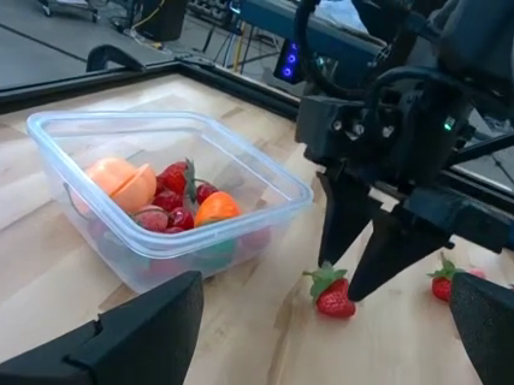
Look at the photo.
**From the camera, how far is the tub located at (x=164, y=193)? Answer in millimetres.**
343

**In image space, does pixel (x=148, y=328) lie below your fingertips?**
yes

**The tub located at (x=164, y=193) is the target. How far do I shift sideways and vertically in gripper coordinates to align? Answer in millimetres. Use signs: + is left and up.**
[125, -40]

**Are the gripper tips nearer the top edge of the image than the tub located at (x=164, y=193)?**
no

